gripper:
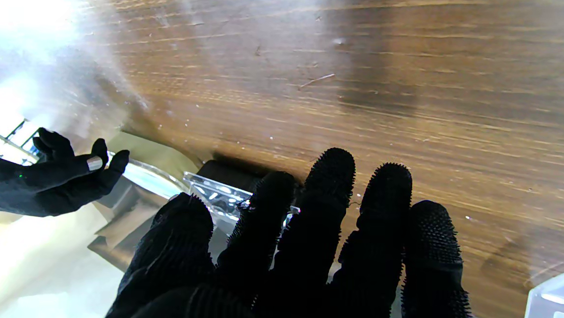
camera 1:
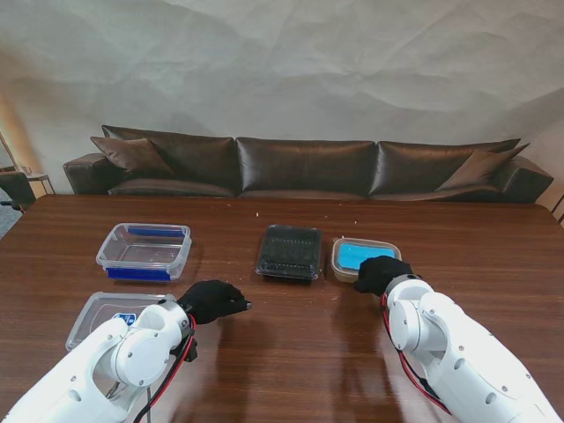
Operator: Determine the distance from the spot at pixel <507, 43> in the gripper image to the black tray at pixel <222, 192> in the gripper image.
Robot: Roughly 240 millimeters in a straight line.
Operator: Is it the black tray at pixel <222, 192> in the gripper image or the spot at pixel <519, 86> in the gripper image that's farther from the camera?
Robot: The black tray at pixel <222, 192> in the gripper image, by depth.
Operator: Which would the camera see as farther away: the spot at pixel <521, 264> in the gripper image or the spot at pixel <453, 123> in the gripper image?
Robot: The spot at pixel <521, 264> in the gripper image sits farther back.
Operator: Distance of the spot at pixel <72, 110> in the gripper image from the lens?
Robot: The depth is 449 millimeters.
